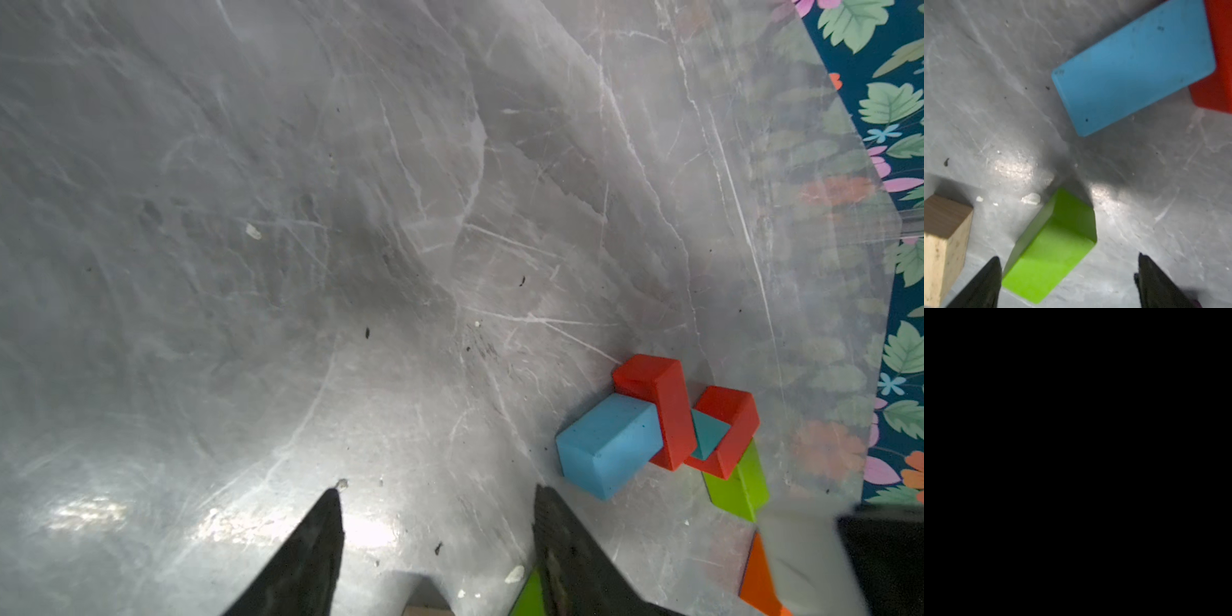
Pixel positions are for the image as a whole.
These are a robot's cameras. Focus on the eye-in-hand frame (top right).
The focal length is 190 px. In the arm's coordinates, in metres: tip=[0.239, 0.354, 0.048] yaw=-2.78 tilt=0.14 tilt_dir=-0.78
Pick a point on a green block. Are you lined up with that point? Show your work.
Green block: pixel (1050, 249)
Spot straight below the gripper: (1063, 255)
Offset right in the picture ≈ -0.007 m
Offset up in the picture ≈ 0.004 m
Picture right, in the arm's axes = (cos(yaw), sin(yaw)) = (cos(-2.78), sin(-2.78)) = (-0.935, -0.354)
Picture up, in the arm's axes = (-sin(yaw), cos(yaw)) = (0.354, -0.935)
Move = offset right × picture right + offset up × picture up = -0.007 × (-0.935, -0.354) + 0.004 × (0.354, -0.935) = (0.008, -0.001) m
New position = tip + move = (0.239, 0.354) + (0.008, -0.001) = (0.247, 0.353) m
Distance to move = √(0.008² + (-0.001)²) = 0.008 m
Lined up (within 0.02 m)? 0.008 < 0.02, so yes
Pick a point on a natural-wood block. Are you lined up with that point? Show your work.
Natural-wood block: pixel (930, 249)
Spot straight below the gripper: (1063, 255)
Offset right in the picture ≈ -0.077 m
Offset up in the picture ≈ -0.001 m
Picture right, in the arm's axes = (cos(yaw), sin(yaw)) = (cos(-2.78), sin(-2.78)) = (-0.935, -0.354)
Picture up, in the arm's axes = (-sin(yaw), cos(yaw)) = (0.354, -0.935)
Move = offset right × picture right + offset up × picture up = -0.077 × (-0.935, -0.354) + (-0.001) × (0.354, -0.935) = (0.072, 0.028) m
New position = tip + move = (0.239, 0.354) + (0.072, 0.028) = (0.311, 0.382) m
Distance to move = √(0.072² + 0.028²) = 0.077 m
Lined up (within 0.02 m)? 0.077 ≥ 0.02, so no
